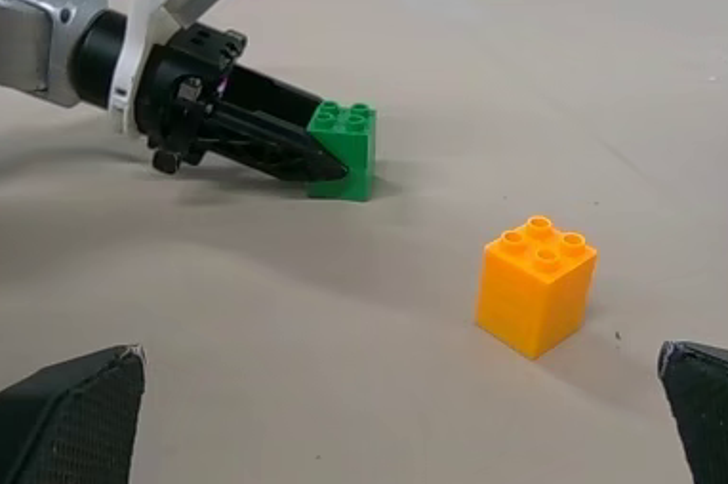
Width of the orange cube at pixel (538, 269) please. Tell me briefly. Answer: For the orange cube at pixel (538, 269), the width is 4.2cm.
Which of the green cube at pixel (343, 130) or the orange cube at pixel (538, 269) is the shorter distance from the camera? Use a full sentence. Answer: Checking the green cube at pixel (343, 130) against the orange cube at pixel (538, 269), the one with less depth is the orange cube.
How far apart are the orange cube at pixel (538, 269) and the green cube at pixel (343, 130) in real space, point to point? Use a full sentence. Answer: The real-world distance between the orange cube at pixel (538, 269) and the green cube at pixel (343, 130) is approximately 13.4cm.
